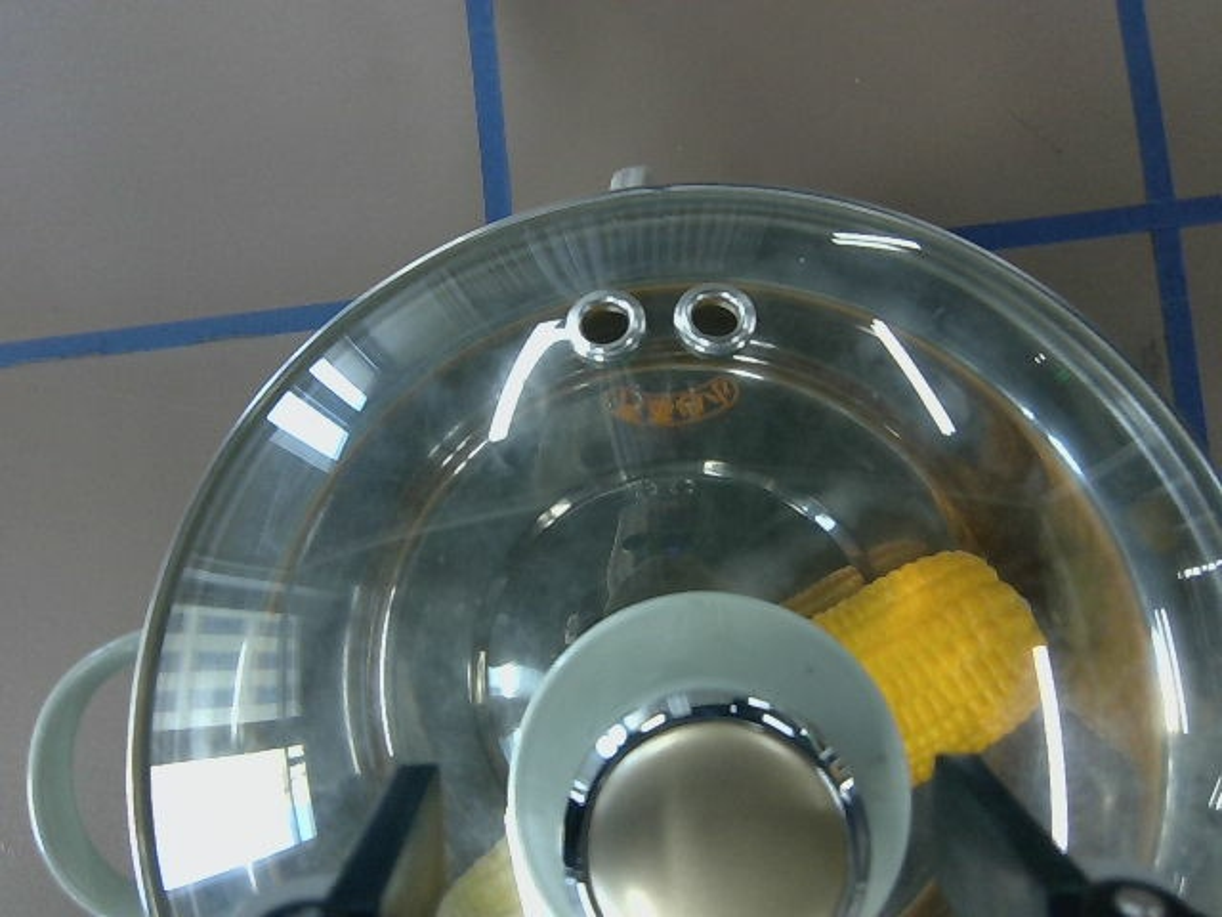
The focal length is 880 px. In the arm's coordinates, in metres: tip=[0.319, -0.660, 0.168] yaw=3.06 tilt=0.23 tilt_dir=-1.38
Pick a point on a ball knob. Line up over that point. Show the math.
Ball knob: pixel (718, 830)
Where the gripper would land: (682, 784)
Error right in the image ≈ 0.005 m
Error up in the image ≈ 0.002 m
Image right, in the arm's axes = (cos(yaw), sin(yaw)) = (cos(3.06), sin(3.06)) = (-0.997, 0.082)
Image up, in the arm's axes = (-sin(yaw), cos(yaw)) = (-0.082, -0.997)
Move = error right × image right + error up × image up = 0.005 × (-0.997, 0.082) + 0.002 × (-0.082, -0.997) = (-0.005, -0.002) m
New position = tip + move = (0.319, -0.660) + (-0.005, -0.002) = (0.314, -0.662) m
Distance to move = √((-0.005)² + (-0.002)²) = 0.005 m
Lined up before the move (within 0.02 m)? 0.005 < 0.02, so yes
